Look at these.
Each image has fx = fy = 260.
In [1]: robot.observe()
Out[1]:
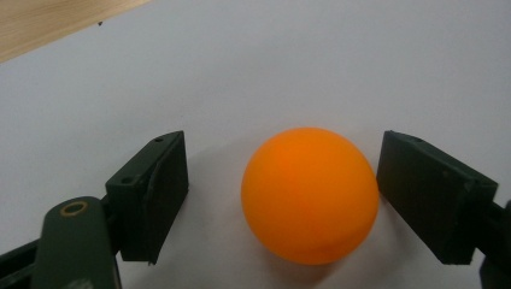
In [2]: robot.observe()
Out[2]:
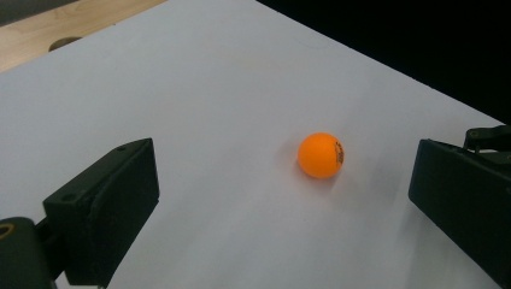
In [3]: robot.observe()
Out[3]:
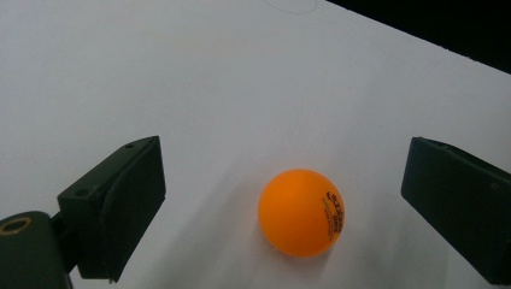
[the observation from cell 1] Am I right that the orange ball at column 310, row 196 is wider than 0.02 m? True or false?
True

